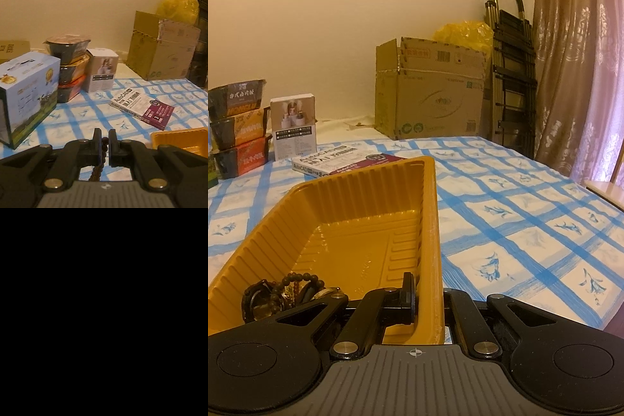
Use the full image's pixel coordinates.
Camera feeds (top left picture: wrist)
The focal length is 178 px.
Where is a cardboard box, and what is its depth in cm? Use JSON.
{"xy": [163, 50], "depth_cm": 101.5}
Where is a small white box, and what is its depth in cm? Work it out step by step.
Location: (102, 70)
Edges: (97, 91), (103, 48)
Span in the image = sqrt((103 - 97)^2 + (91 - 48)^2) = 43 px
True span: about 20.6 cm
Distance from the camera = focal length * true span / span in the image = 178 * 20.6 / 43 = 85.3 cm
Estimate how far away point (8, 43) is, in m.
1.001
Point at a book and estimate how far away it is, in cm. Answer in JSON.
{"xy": [141, 108], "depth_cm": 73.7}
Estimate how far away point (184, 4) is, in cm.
126.6
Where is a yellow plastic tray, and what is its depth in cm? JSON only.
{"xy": [184, 143], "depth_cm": 54.3}
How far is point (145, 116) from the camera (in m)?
0.691
